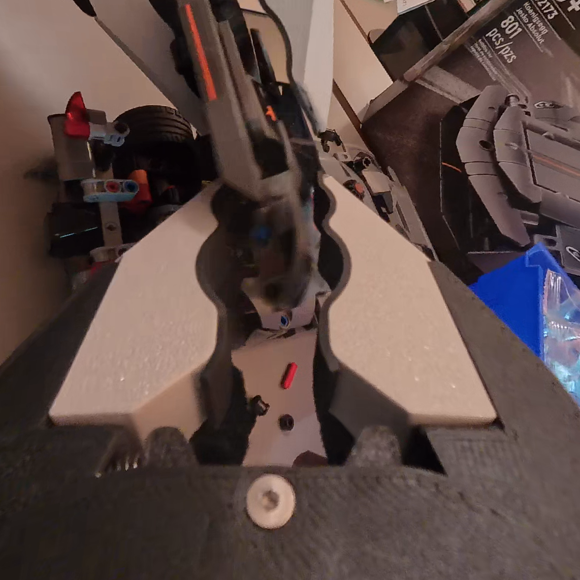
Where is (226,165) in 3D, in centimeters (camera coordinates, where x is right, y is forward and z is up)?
(-1.7, 10.0, 3.3)

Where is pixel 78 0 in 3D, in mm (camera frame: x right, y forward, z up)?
(-64, 107, 87)

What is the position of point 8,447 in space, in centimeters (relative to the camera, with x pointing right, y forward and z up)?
(-4.0, 6.2, -2.1)

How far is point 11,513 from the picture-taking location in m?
0.056

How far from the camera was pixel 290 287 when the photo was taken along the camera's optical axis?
119mm

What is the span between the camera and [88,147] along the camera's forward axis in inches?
6.34

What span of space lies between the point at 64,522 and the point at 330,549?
0.101 feet

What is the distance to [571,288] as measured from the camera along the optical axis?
0.264 meters

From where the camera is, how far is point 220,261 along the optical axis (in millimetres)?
104

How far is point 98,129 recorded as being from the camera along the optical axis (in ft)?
0.510

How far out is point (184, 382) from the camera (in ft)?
0.231

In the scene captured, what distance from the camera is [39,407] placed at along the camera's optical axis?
0.066 meters

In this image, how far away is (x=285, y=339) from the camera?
0.253 metres
